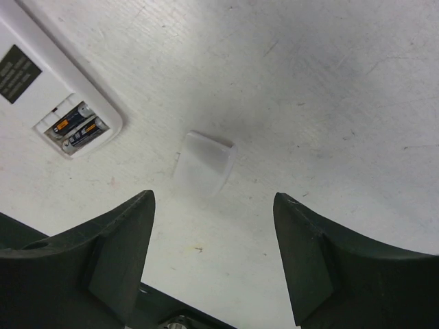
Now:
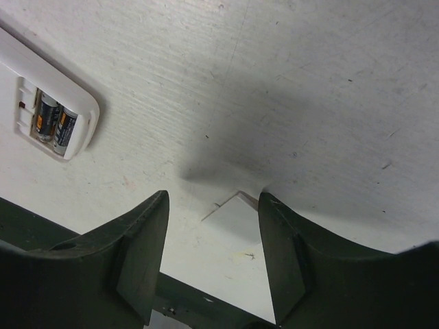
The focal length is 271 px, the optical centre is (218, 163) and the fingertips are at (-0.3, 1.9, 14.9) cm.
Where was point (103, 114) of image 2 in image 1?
[122, 129]
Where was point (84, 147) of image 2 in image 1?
[92, 151]
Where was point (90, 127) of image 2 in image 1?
[110, 137]
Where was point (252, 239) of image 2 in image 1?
[206, 234]
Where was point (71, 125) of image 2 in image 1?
[96, 133]
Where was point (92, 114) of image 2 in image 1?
[118, 130]
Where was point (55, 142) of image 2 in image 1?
[68, 142]
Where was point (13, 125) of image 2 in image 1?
[35, 122]
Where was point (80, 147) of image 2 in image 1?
[92, 150]
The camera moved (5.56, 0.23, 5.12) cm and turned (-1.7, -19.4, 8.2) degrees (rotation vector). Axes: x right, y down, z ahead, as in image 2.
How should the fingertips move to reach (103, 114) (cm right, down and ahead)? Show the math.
Match in image 1: (122, 129)
Lens distortion: small
Corrected for the turn = (122, 129) rotated by (1.7, 19.4, -8.2) degrees = (213, 130)
Shift in x = 213 - 103 = 110 px
Pixels from centre = 213 - 218 = -5 px
Depth = (focal length × move right - pixels from centre × move ahead) / shift = (271 × 5.56 - (-5) × 5.12) / 110 = (1506.76 - (-25.6)) / 110 = 1532.36 / 110 = 13.9 cm
Right of the camera = (x - centre x) × depth / focal length = (103 - 218) × 13.9 / 271 = -5.9 cm
Down from the camera = (y - centre y) × depth / focal length = (114 - 163) × 13.9 / 271 = -2.5 cm
Offset = (right, down, depth) - fingertips = (-5.9, -2.5, 13.9) - (-0.3, 1.9, 14.9) = (-5.6, -4.4, -1.0) cm
If I closed now, would that point be between the fingertips? no
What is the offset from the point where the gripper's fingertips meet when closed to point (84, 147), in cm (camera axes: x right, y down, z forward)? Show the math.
Match in image 1: (92, 151)
Lens distortion: small
Corrected for the turn = (92, 151) rotated by (1.7, 19.4, -8.2) degrees = (190, 155)
Shift in x = 190 - 84 = 106 px
Pixels from centre = 190 - 218 = -28 px
Depth = (focal length × move right - pixels from centre × move ahead) / shift = (271 × 5.56 - (-28) × 5.12) / 106 = (1506.76 - (-143.36)) / 106 = 1650.12 / 106 = 15.6 cm
Right of the camera = (x - centre x) × depth / focal length = (84 - 218) × 15.6 / 271 = -7.7 cm
Down from the camera = (y - centre y) × depth / focal length = (147 - 163) × 15.6 / 271 = -0.9 cm
Offset = (right, down, depth) - fingertips = (-7.7, -0.9, 15.6) - (-0.3, 1.9, 14.9) = (-7.4, -2.8, 0.7) cm
If I closed now, would that point be between the fingertips? no
